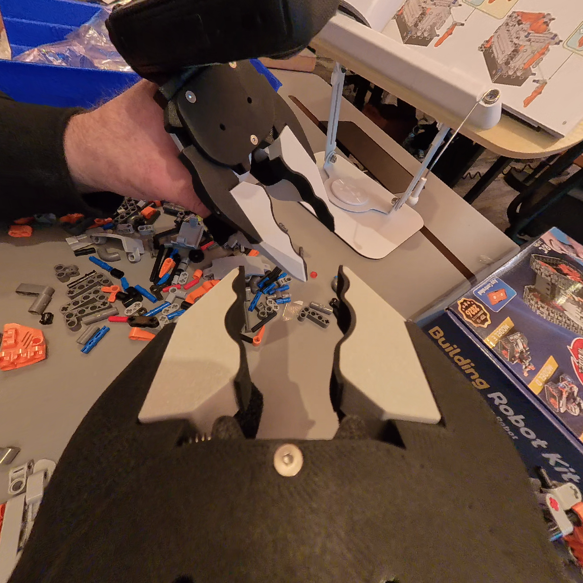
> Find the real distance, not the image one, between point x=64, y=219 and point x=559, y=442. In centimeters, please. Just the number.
47.3
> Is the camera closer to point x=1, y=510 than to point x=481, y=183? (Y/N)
Y
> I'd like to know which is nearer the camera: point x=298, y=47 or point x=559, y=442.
point x=298, y=47
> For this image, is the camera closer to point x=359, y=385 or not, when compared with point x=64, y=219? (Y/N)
Y
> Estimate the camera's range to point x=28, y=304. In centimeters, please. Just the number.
20.2
